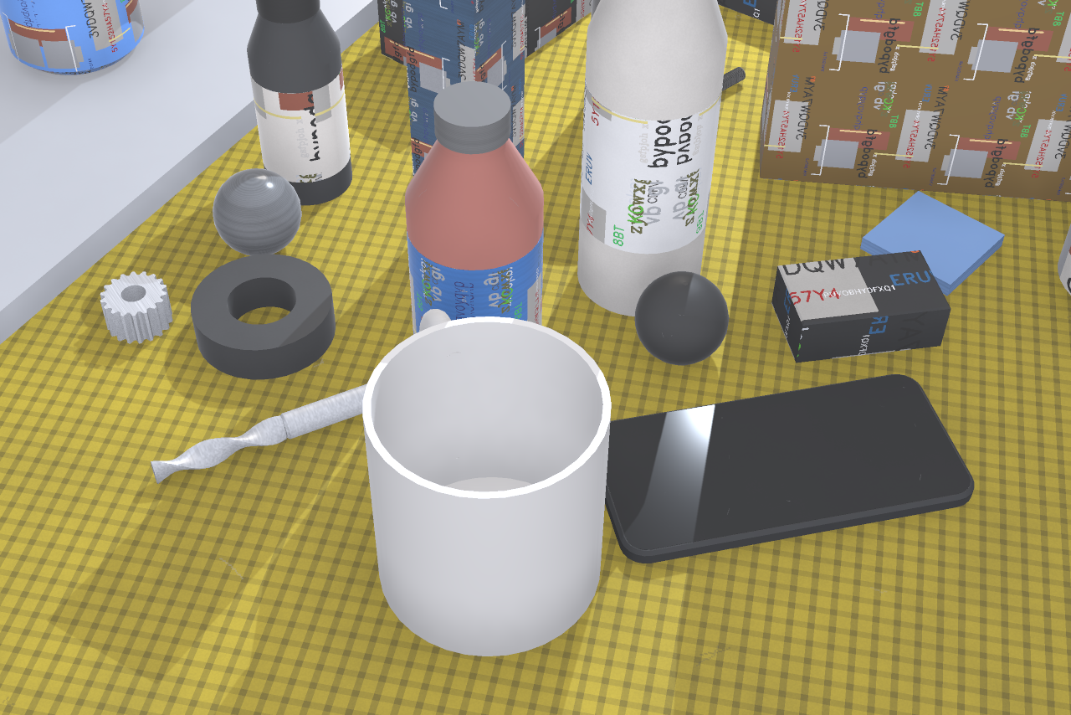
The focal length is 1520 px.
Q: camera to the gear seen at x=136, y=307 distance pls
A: 27.7 inches.
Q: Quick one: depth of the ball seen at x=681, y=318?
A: 26.6 inches.
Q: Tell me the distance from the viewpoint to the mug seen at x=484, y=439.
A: 24.9 inches.
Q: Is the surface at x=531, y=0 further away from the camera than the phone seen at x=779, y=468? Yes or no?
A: Yes.
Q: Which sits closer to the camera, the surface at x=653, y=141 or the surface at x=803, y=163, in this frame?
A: The surface at x=653, y=141.
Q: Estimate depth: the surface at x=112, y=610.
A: 23.8 inches.
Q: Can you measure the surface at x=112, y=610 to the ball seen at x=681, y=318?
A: 10.6 inches.
